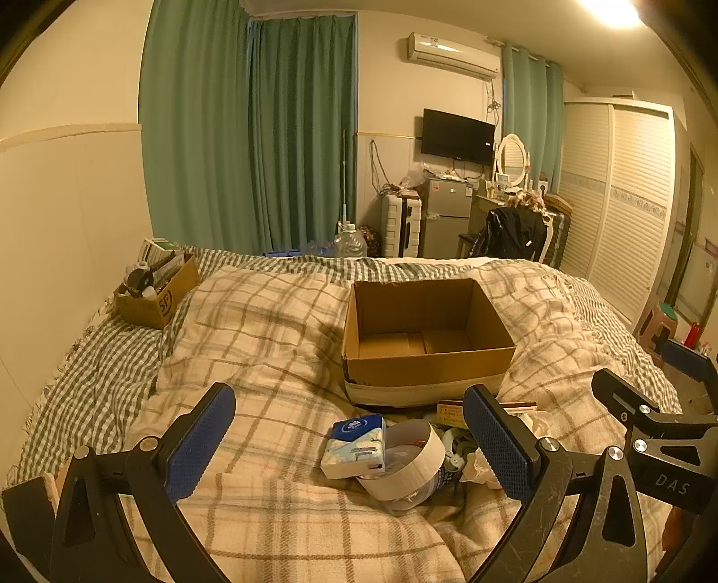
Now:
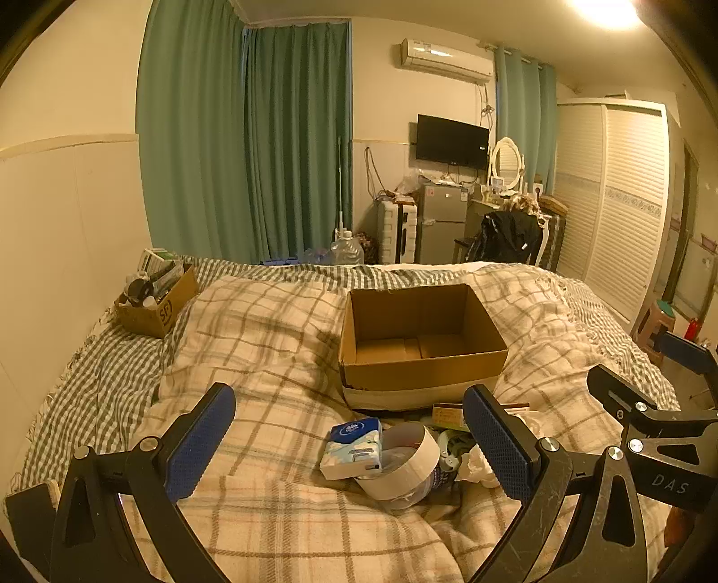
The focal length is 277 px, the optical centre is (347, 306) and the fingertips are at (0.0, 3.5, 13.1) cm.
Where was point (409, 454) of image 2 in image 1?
[413, 453]
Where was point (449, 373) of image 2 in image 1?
[454, 369]
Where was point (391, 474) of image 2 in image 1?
[395, 474]
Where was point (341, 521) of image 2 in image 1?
[341, 522]
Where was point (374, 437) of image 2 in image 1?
[377, 435]
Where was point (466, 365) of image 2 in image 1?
[471, 362]
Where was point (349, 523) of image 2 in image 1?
[350, 524]
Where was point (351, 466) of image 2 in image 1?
[353, 465]
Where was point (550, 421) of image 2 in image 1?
[557, 422]
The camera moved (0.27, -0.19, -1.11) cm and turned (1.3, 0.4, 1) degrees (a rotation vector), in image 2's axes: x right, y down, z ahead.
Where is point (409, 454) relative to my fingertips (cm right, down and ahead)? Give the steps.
Match in image 1: (413, 453)
Lens distortion: too large to triangulate
Depth by eye ≈ 22.0 cm
Right of the camera ≈ 5.5 cm
Down from the camera ≈ 13.3 cm
Offset = (right, down, depth) - fingertips = (5.5, 13.3, 22.0) - (0.0, 3.5, 13.1) = (5.5, 9.8, 8.9) cm
Would closing now pinch that exact spot? no
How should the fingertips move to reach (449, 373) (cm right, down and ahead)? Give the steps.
Match in image 1: (454, 369)
Lens distortion: small
With the camera's turn undone = (454, 369) rotated by (-1.3, -0.4, -1) degrees = (453, 374)
Parallax in x = 453 - 449 = 4 px, too small to triangulate
Depth by eye ≈ 31.6 cm
Right of the camera ≈ 12.5 cm
Down from the camera ≈ 8.2 cm
Offset = (right, down, depth) - fingertips = (12.5, 8.2, 31.6) - (0.0, 3.5, 13.1) = (12.5, 4.7, 18.5) cm
Would closing now pinch that exact spot? no
